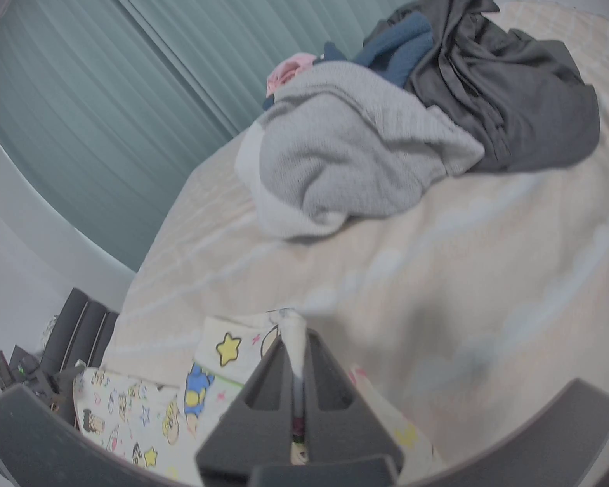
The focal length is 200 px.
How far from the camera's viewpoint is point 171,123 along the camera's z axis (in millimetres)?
964

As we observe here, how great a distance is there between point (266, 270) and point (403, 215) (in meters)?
0.13

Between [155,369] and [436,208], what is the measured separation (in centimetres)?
34.2

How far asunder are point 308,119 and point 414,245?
13.8 centimetres

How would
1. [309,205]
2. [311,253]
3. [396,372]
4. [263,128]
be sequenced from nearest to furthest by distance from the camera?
1. [396,372]
2. [309,205]
3. [311,253]
4. [263,128]

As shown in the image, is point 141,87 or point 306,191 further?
point 141,87

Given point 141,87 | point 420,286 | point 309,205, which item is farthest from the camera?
point 141,87

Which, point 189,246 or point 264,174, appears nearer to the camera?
point 264,174

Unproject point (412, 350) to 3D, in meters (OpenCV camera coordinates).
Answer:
(0.059, 0.059, 0.097)

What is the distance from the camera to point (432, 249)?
0.404ft

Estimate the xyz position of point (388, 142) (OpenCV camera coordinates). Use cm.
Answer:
(6.8, -8.0, 14.4)

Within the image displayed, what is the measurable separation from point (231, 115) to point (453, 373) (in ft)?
4.44

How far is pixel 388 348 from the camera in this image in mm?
104

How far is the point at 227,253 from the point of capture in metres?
0.25

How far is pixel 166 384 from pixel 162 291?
17.8cm

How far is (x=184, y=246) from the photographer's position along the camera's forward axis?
356mm

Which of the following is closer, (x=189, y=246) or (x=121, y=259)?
(x=189, y=246)

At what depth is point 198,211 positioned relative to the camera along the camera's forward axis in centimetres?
44.1

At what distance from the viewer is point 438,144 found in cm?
12.9

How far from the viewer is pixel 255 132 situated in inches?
9.52

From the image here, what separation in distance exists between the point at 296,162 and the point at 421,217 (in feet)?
0.36

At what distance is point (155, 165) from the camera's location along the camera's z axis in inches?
43.79

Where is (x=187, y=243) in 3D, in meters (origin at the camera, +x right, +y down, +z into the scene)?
(-0.229, 0.003, 0.357)
